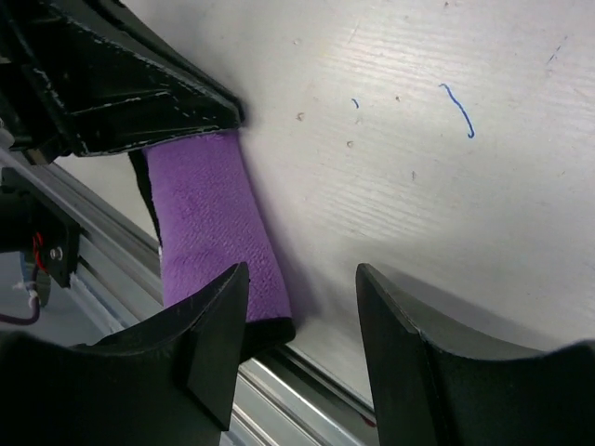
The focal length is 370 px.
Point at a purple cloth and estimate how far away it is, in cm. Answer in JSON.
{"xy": [211, 228], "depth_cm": 17.8}
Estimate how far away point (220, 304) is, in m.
0.10
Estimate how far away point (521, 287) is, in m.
0.13
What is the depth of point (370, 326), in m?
0.12
